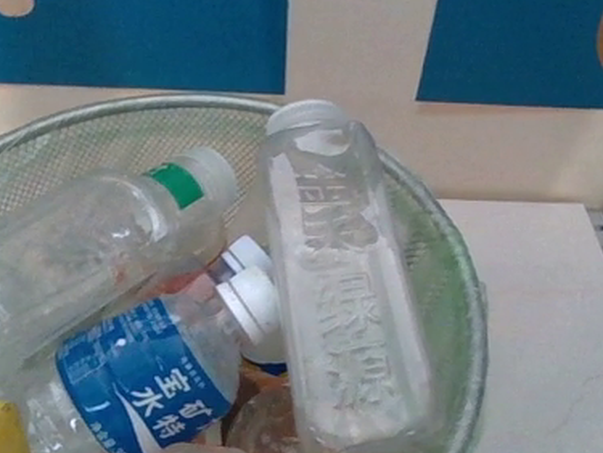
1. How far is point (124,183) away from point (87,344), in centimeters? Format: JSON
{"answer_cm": 8.9}
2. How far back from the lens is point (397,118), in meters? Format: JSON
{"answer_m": 0.612}
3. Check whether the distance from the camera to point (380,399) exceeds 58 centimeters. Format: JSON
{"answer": false}
